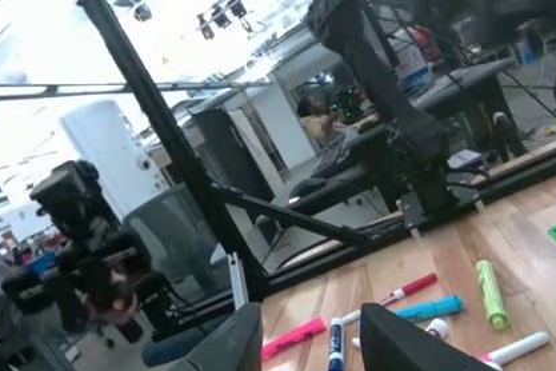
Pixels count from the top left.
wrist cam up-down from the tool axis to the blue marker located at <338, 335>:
Down by 23 centimeters.
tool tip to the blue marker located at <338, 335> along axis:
35 centimeters.
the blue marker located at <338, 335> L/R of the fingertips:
Right.
